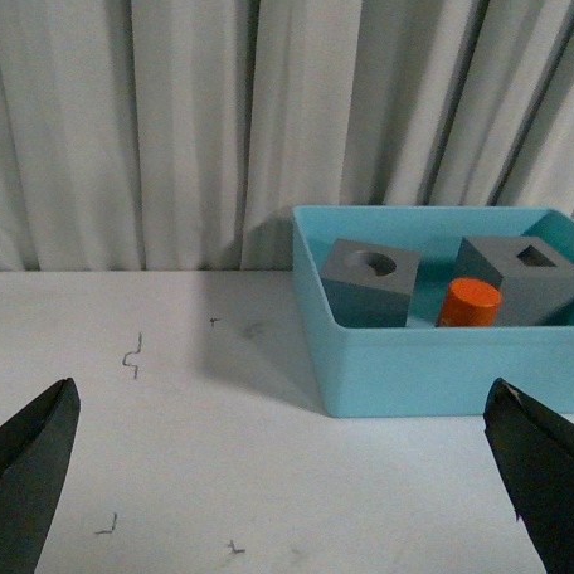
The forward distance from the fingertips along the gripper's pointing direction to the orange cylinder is 301 millimeters.
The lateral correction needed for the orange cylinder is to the right.
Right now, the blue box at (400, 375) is 333 millimeters from the gripper tips.
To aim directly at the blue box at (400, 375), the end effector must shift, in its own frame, down.
